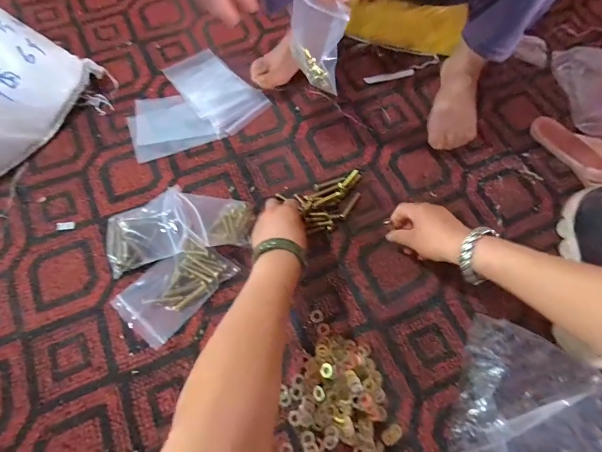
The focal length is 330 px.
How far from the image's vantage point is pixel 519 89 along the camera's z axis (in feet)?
1.99

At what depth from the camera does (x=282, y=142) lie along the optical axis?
0.57 meters

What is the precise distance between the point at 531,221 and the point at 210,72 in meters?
0.61

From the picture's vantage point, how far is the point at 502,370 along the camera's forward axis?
404mm

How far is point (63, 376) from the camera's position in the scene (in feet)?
1.39

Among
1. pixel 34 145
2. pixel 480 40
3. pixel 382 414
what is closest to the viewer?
pixel 382 414

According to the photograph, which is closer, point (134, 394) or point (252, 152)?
point (134, 394)

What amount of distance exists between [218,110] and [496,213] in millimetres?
498

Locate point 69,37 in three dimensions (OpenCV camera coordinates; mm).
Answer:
(-466, -379, 662)

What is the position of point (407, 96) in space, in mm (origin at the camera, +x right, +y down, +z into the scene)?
(200, -243, 620)

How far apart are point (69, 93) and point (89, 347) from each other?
1.408 feet

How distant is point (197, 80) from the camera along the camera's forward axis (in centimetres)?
60.9

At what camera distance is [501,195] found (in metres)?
0.54

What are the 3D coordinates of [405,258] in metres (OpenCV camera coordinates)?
(0.157, 0.050, 0.496)

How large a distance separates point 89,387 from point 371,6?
29.46 inches

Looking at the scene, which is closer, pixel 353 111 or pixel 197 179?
pixel 197 179

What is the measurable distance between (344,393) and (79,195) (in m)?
0.49

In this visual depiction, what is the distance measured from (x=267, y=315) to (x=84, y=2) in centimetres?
80.5

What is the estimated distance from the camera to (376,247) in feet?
1.64

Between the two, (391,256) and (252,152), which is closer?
(391,256)

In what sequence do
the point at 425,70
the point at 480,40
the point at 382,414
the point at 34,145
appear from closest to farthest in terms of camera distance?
the point at 382,414 → the point at 480,40 → the point at 34,145 → the point at 425,70

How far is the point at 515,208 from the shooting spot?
52.4 centimetres

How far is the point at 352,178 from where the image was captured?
1.756 feet
